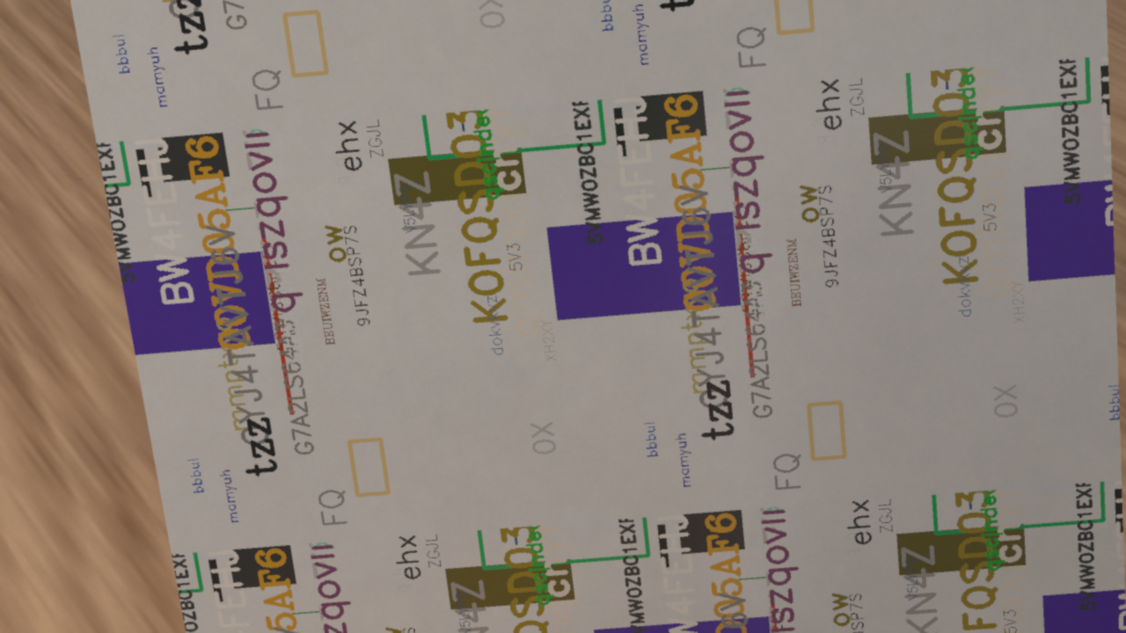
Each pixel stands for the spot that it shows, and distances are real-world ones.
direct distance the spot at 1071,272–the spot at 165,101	18 cm
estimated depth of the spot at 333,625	68 cm
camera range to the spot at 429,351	65 cm
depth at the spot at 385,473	66 cm
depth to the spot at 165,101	63 cm
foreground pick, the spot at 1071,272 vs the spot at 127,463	the spot at 1071,272
